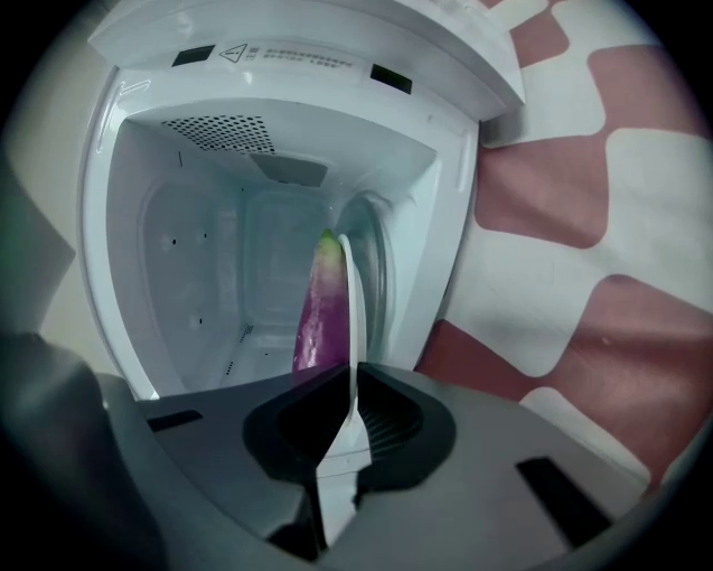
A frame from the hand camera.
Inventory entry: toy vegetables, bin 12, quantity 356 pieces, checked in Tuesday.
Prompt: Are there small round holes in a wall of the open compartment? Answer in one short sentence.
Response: Yes, one wall has a patch of small round holes.

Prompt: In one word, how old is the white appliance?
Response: Unknown

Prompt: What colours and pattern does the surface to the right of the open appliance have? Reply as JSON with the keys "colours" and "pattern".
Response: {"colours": ["red", "white"], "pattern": "checked"}

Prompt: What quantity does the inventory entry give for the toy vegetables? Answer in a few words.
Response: 356 pieces

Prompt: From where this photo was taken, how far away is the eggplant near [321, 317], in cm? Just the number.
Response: 11.0

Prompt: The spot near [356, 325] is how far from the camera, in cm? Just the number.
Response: 10.8

